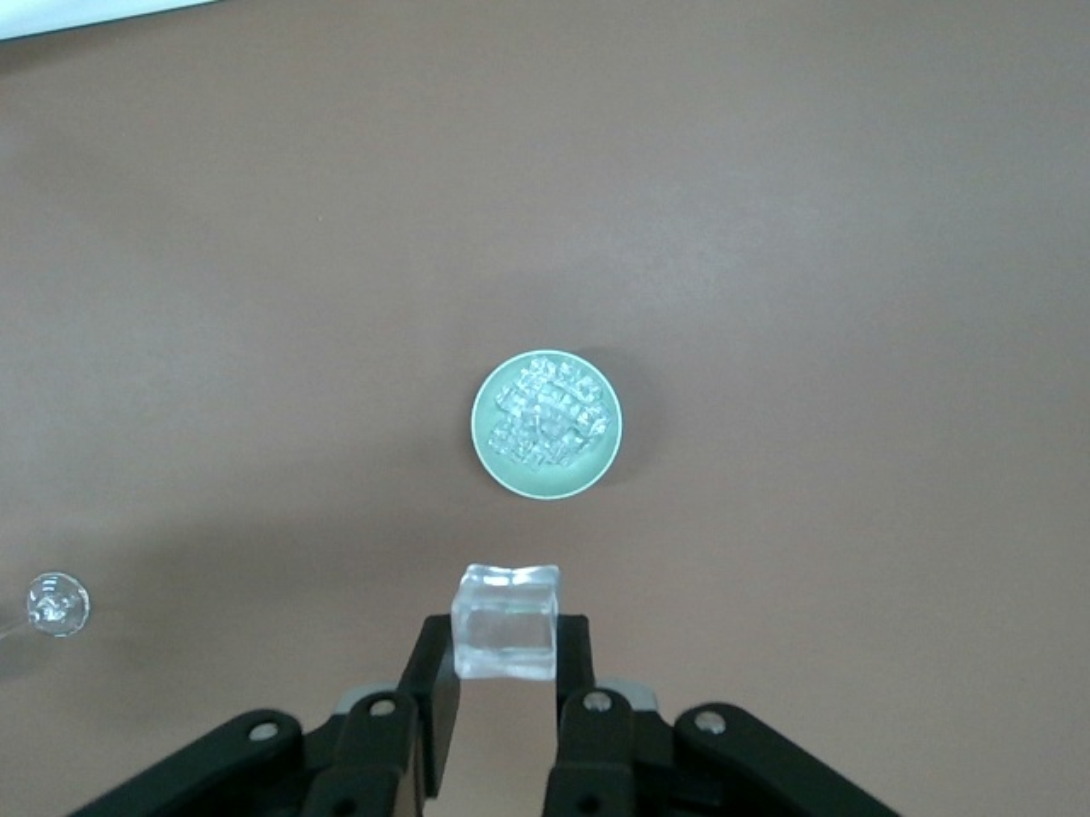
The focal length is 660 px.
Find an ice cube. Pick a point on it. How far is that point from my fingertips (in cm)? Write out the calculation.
Where the fingertips would meet: at (505, 651), depth: about 16.4 cm
Ice cube: at (506, 623), depth: about 15.0 cm
Forward = object depth - fingertip depth = 15.0 - 16.4 = -1.4 cm
Right of the fingertips: about 0.1 cm
Down from the fingertips: about -1.1 cm
Distance = sqrt(forward^2 + right^2 + down^2) = sqrt((-1.4)^2 + 0.1^2 + (-1.1)^2) = 1.8 cm
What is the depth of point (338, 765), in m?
0.10
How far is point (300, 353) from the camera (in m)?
0.65
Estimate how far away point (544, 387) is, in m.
0.61
